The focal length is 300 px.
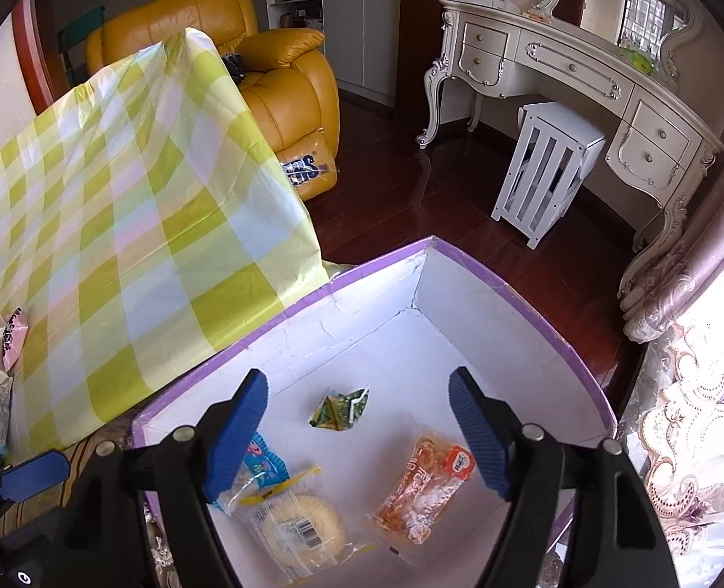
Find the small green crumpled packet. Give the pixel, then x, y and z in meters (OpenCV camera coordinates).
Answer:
(340, 408), at (-0.020, 0.106, 0.264)

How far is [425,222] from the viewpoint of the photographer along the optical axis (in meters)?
1.112

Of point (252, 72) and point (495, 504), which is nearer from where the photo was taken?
point (495, 504)

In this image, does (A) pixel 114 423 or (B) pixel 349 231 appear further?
(B) pixel 349 231

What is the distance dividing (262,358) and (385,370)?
133 mm

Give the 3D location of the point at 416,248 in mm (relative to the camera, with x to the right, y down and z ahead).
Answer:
(48, -40, 258)

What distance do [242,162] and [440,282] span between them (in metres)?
0.214

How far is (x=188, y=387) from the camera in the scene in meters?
0.189

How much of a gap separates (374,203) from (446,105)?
778 mm

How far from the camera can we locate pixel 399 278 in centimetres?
28.1

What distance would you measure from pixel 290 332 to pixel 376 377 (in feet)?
0.369

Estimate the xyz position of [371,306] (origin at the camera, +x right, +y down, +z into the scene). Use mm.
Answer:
(9, 12, 292)

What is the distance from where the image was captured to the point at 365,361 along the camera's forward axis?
316 millimetres

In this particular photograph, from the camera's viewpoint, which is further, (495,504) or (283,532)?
(495,504)

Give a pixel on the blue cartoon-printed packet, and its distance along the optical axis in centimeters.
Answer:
(258, 466), 22.5 centimeters

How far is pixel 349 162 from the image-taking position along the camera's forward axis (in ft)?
4.352

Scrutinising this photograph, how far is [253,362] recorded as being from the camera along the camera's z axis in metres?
0.233

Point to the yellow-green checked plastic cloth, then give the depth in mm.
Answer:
[131,230], 235 mm

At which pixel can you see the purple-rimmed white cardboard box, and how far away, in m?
(480, 309), 0.267 m

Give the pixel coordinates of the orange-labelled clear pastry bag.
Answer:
(426, 493)

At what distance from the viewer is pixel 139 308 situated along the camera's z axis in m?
0.188

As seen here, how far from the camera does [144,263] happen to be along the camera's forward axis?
0.212 metres
